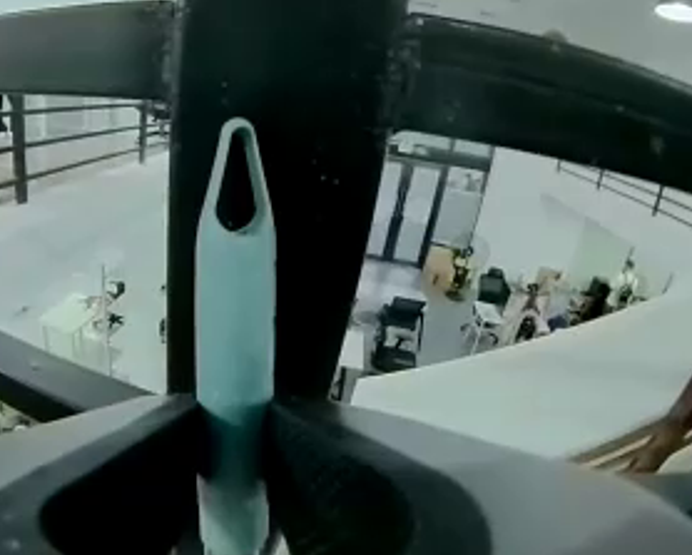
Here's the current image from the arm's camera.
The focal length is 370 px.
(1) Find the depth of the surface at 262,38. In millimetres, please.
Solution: Around 83 mm
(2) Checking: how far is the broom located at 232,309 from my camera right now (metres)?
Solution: Around 0.10 m
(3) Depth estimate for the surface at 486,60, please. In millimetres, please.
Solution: Around 87 mm
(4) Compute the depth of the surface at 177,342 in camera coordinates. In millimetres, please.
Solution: Around 121 mm
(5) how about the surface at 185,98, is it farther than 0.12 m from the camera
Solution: No
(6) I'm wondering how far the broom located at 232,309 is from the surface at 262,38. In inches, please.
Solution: Around 3 in
